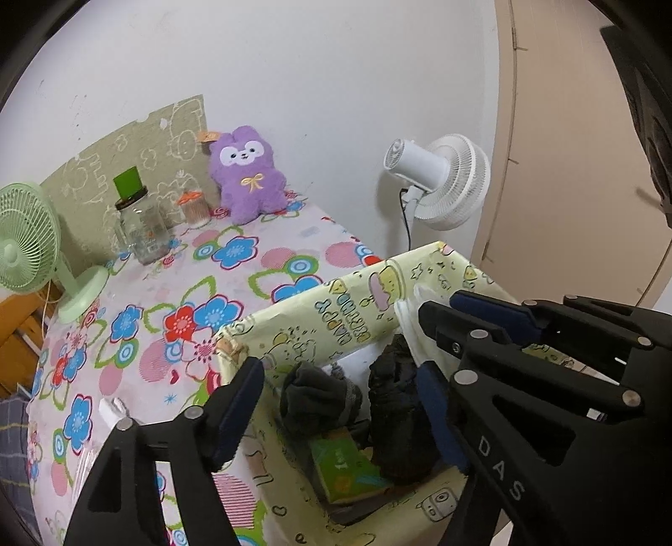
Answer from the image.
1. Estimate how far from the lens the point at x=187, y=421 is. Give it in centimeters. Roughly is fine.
It's roughly 7 cm from the lens.
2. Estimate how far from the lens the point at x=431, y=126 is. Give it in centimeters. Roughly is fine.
It's roughly 69 cm from the lens.
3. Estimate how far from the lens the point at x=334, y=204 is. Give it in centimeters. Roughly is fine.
It's roughly 72 cm from the lens.
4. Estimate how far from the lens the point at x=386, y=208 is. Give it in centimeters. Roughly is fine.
It's roughly 82 cm from the lens.
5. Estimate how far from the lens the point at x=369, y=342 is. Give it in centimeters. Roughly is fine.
It's roughly 23 cm from the lens.
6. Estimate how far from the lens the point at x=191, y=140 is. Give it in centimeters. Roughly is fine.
It's roughly 42 cm from the lens.
